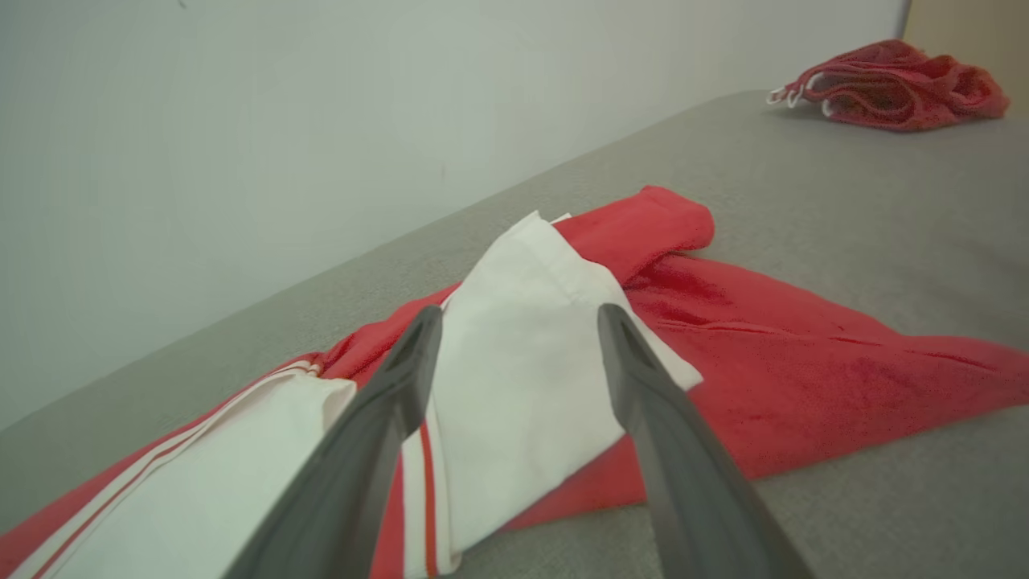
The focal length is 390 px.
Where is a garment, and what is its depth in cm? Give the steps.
Position in the image: (884, 87)
Endpoints: (884, 128), (898, 40)
Span in the image = sqrt((898 - 884)^2 + (128 - 40)^2) = 89 px
True span ≈ 7.4 cm
Depth = focal length * true span / span in the image = 390 * 7.4 / 89 = 32.4 cm
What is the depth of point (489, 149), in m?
0.567
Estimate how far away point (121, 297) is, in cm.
42.7
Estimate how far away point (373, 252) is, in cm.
37.7
